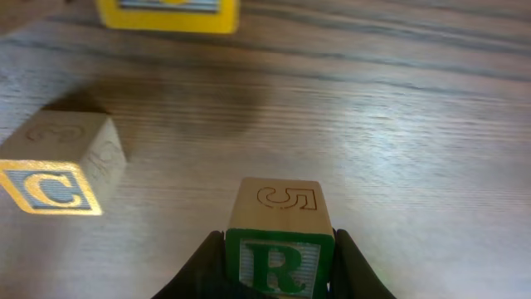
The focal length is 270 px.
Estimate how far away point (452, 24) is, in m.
0.095
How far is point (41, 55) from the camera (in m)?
0.095
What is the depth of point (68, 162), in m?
0.090
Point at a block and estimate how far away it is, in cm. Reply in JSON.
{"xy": [279, 242], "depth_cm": 7.6}
